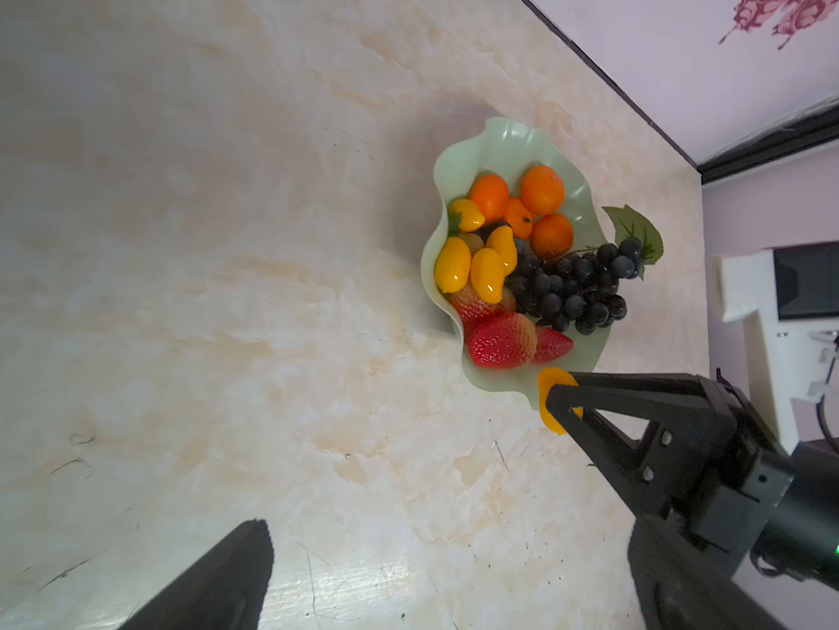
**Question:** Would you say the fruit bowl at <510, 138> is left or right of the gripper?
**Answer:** right

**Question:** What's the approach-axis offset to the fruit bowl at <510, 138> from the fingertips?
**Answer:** 30 centimetres

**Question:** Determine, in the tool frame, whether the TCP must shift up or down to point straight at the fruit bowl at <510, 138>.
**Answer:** up

